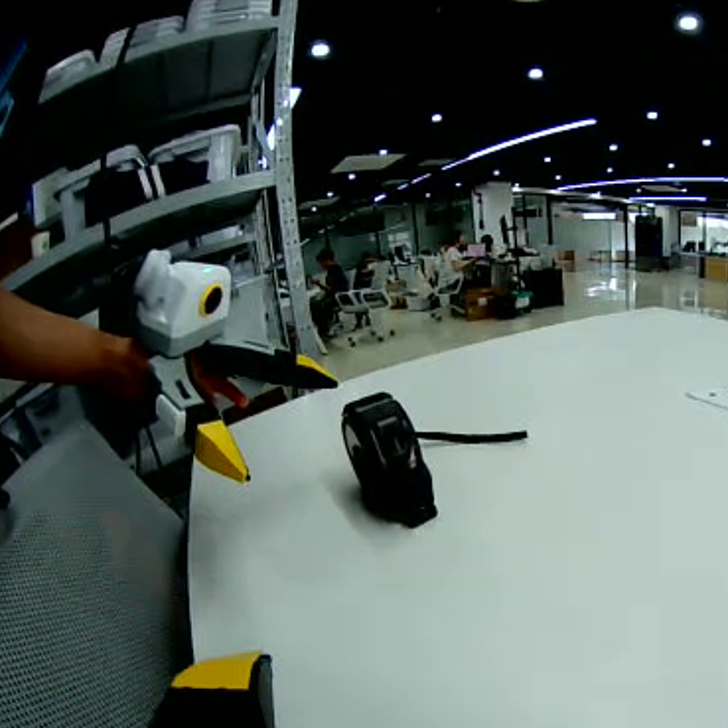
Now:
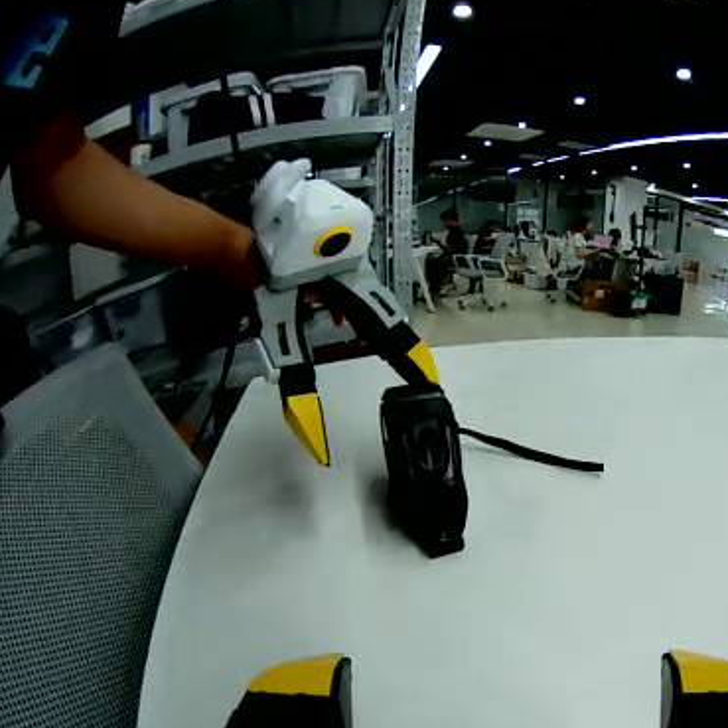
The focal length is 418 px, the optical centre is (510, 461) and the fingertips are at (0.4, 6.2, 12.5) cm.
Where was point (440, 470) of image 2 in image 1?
[406, 455]
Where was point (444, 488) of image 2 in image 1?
[410, 470]
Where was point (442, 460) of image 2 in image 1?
[406, 447]
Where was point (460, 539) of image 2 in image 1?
[433, 507]
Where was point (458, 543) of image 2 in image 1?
[432, 511]
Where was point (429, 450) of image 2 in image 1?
[396, 440]
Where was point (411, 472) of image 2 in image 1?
[383, 461]
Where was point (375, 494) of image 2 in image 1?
[349, 494]
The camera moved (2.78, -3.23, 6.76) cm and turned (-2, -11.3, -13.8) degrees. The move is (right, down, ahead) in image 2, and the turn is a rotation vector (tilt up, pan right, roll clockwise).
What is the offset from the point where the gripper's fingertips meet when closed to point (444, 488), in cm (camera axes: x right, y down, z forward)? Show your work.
Match in image 1: (410, 470)
Lens distortion: small
Corrected for the turn = (410, 470) rotated by (2, 11.3, 13.8) degrees = (496, 442)
Shift in x = 496 - 444 = 52 px
Pixels from centre = 496 - 510 = -14 px
Depth = (focal length · move right - pixels from centre · move ahead) / shift = (418 · 2.78 - (-14) · 6.76) / 52 = (1162.04 - (-94.64)) / 52 = 1256.68 / 52 = 24.2 cm
Right of the camera = (x - centre x) · depth / focal length = (444 - 510) · 24.2 / 418 = -3.8 cm
Down from the camera = (y - centre y) · depth / focal length = (488 - 461) · 24.2 / 418 = 1.6 cm
Offset = (right, down, depth) - fingertips = (-3.8, 1.6, 24.2) - (0.4, 6.2, 12.5) = (-4.2, -4.6, 11.7) cm
Is that point where the fingertips would close? no
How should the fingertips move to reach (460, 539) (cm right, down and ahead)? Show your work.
Match in image 1: (433, 507)
Lens distortion: small
Corrected for the turn = (433, 507) rotated by (2, 11.3, 13.8) degrees = (509, 482)
Shift in y = 482 - 539 = -57 px
Pixels from centre = 482 - 461 = 21 px
Depth = (focal length · move down - pixels from centre · move ahead) / shift = (418 · (-3.23) - 21 · 6.76) / (-57) = (-1350.14 - 141.96) / (-57) = -1492.1 / (-57) = 26.2 cm
Right of the camera ≈ -3.2 cm
Down from the camera ≈ 5.0 cm
Offset = (right, down, depth) - fingertips = (-3.2, 5.0, 26.2) - (0.4, 6.2, 12.5) = (-3.6, -1.2, 13.7) cm
Is that point where the fingertips would close? no
